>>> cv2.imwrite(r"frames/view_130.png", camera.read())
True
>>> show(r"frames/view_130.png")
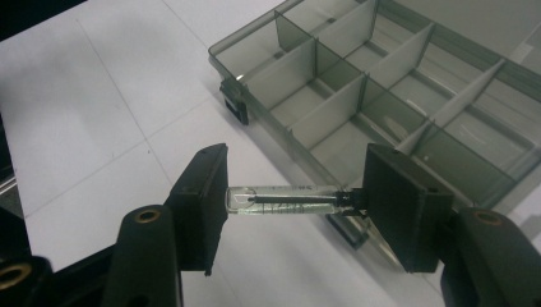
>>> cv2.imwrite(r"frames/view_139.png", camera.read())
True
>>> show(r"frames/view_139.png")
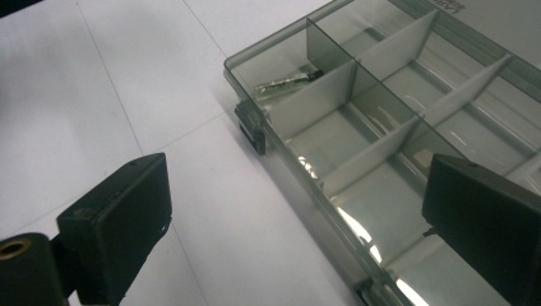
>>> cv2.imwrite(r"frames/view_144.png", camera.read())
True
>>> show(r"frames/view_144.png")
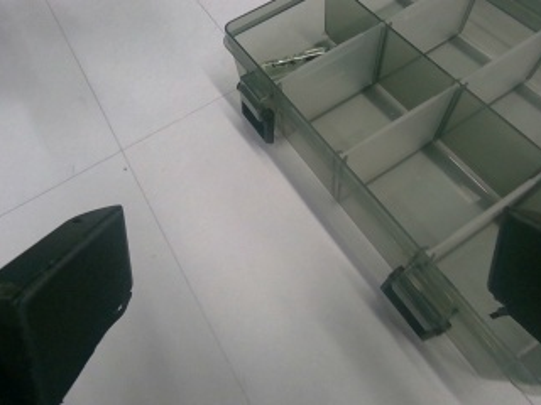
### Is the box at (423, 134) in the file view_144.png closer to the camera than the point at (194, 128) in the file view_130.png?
yes

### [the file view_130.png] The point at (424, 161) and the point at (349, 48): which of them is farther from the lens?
the point at (349, 48)

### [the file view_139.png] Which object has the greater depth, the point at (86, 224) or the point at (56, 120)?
the point at (56, 120)

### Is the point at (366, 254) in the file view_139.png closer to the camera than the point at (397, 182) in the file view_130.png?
no

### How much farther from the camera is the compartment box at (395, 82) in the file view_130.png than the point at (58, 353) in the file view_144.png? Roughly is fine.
152 mm

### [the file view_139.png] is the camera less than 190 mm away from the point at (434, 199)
yes

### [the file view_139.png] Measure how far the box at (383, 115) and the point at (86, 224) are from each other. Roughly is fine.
159 mm

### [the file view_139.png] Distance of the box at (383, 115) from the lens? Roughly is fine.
168 mm

